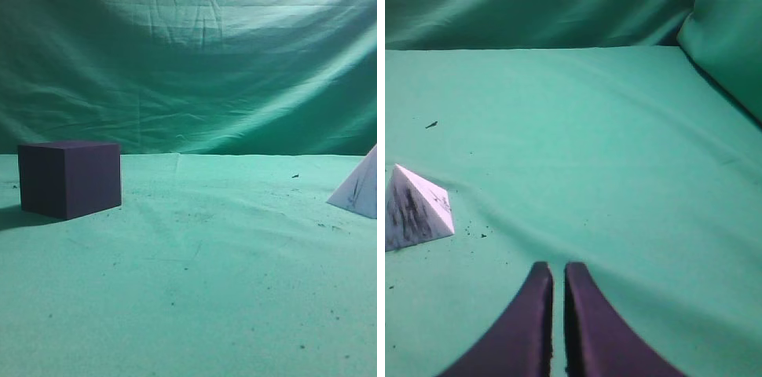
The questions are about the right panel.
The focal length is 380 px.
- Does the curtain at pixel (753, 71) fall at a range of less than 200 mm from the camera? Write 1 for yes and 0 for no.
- 0
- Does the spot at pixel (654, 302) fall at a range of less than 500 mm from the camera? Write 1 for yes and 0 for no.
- 1
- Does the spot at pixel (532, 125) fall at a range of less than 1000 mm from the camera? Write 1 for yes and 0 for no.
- 1
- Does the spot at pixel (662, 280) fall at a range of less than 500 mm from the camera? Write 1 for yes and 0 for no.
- 1
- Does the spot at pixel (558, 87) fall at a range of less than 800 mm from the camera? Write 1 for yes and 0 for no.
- 1
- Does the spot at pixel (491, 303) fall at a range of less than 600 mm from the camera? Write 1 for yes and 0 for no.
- 1
